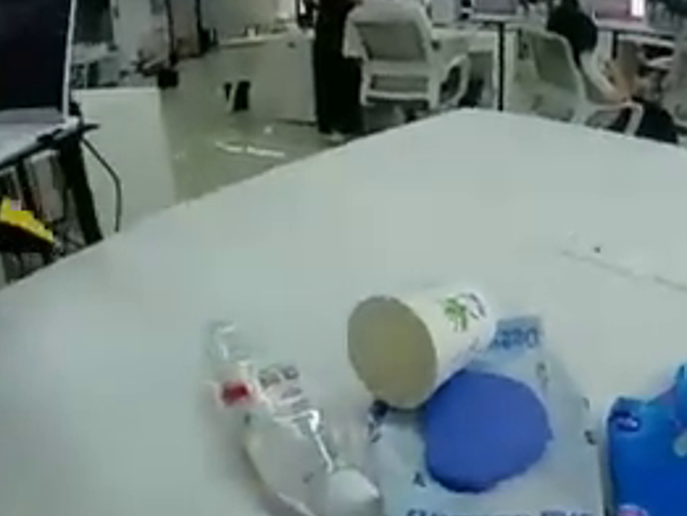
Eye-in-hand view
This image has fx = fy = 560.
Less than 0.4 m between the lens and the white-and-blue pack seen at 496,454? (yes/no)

yes

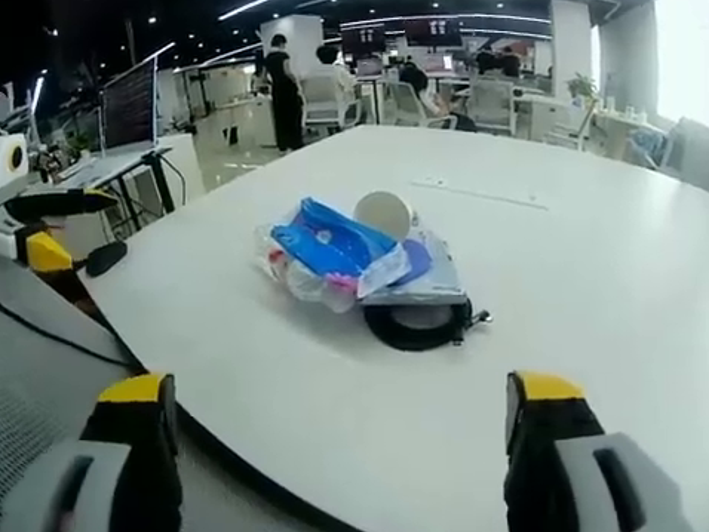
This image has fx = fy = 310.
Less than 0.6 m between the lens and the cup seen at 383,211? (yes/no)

yes

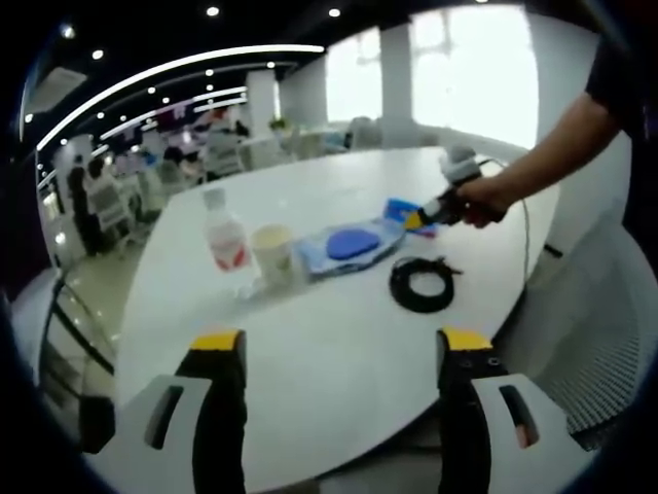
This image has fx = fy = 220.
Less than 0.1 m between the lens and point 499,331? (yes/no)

no

